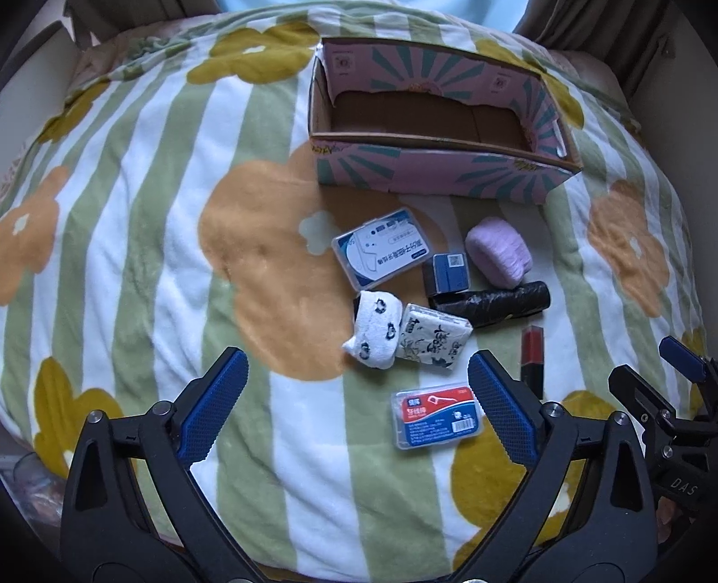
Where along the depth axis is the point at (137, 406), counting from the camera?

25.0 cm.

Is the small blue box at (446, 274) less than 40 cm out from the lens?

Yes.

Could you tell me how far apart the patterned tissue pack at (433, 339) and the point at (298, 327) really are?

13.1 cm.

Is the camera more than 51 cm away from the black roll?

No.

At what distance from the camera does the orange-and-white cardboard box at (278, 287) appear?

I don't see the orange-and-white cardboard box anywhere in the frame.

